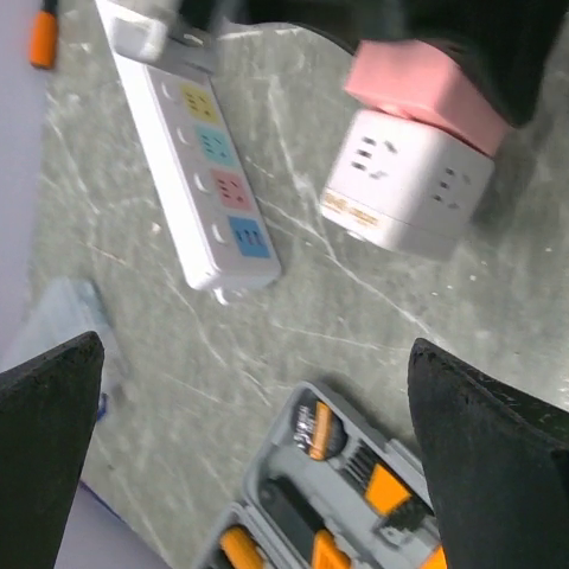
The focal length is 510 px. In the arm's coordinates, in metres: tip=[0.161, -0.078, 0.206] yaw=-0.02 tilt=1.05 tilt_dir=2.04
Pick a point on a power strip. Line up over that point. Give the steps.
Power strip: at (230, 263)
Where the gripper would land: (484, 314)
Error right in the picture ≈ -0.153 m
Error up in the picture ≈ 0.031 m
Picture right, in the arm's axes = (cos(yaw), sin(yaw)) = (cos(-0.02), sin(-0.02)) = (1.000, -0.020)
Picture up, in the arm's axes = (-sin(yaw), cos(yaw)) = (0.020, 1.000)
Move = error right · picture right + error up · picture up = -0.153 · (1.000, -0.020) + 0.031 · (0.020, 1.000) = (-0.152, 0.034) m
New position = tip + move = (0.161, -0.078) + (-0.152, 0.034) = (0.009, -0.044) m
Distance to move = √((-0.152)² + 0.034²) = 0.156 m
Already lined up (within 0.02 m)? 0.156 ≥ 0.02, so no
